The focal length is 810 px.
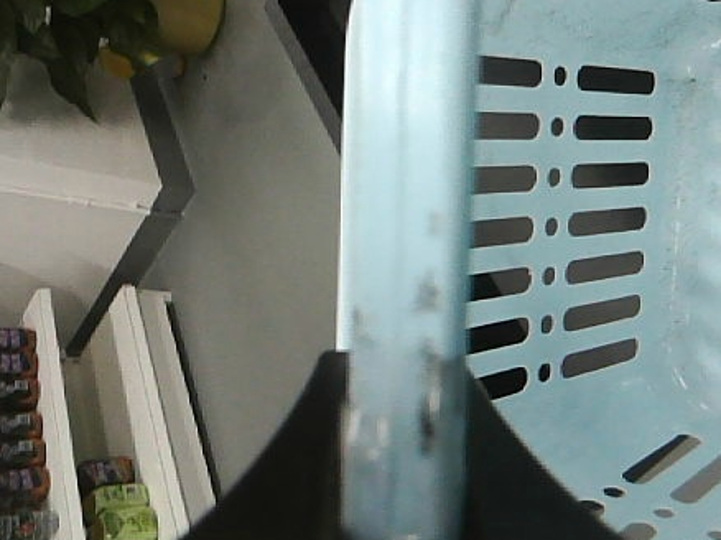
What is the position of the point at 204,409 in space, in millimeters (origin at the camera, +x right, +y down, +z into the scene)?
(-445, 398, 2409)

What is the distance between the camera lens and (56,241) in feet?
8.357

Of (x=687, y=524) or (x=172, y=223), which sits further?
(x=172, y=223)

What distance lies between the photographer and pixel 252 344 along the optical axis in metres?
2.263

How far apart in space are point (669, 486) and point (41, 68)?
103.74 inches

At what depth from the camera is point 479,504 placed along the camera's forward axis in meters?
0.079

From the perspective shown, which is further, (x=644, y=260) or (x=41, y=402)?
(x=41, y=402)

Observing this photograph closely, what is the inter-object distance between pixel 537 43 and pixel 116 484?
2.301m

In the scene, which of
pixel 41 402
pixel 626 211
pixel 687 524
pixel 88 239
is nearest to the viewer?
pixel 687 524

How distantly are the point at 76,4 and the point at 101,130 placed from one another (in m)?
0.483

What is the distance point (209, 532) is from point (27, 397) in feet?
8.054

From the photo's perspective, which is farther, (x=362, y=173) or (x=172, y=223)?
(x=172, y=223)

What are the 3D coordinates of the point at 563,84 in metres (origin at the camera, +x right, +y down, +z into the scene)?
(0.069, -0.062, 0.269)

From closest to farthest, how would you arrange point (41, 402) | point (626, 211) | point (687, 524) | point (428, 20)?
point (428, 20) < point (687, 524) < point (626, 211) < point (41, 402)

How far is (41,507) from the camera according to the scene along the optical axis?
7.217ft

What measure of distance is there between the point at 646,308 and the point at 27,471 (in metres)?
2.211

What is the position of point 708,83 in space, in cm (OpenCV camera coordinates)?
(12.7, -6.8, 28.9)

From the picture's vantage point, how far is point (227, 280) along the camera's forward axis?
2.402 metres

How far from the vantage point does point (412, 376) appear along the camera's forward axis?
8.6cm

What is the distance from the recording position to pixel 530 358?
281 mm

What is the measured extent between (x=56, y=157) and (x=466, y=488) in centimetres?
250.2

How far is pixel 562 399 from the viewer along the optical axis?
0.959 ft

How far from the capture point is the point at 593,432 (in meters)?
0.293
